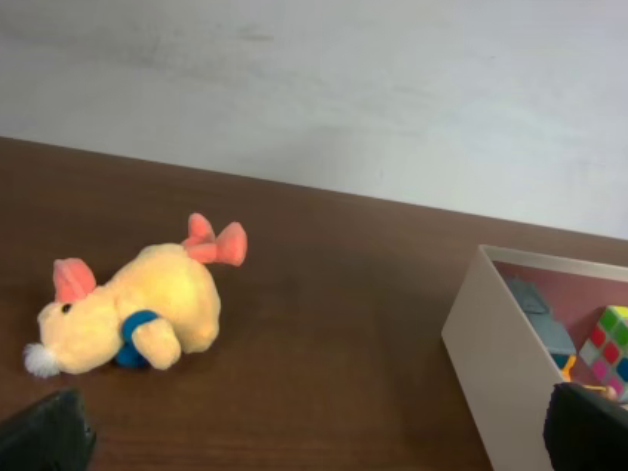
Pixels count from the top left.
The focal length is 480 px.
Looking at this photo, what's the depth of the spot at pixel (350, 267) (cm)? 47.5
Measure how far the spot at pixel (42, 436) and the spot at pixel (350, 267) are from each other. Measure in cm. 40.3
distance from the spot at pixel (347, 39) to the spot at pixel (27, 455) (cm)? 53.9
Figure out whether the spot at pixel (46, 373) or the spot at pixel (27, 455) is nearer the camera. spot at pixel (27, 455)
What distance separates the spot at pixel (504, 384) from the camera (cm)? 29.6
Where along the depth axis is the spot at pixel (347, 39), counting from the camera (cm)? 54.3
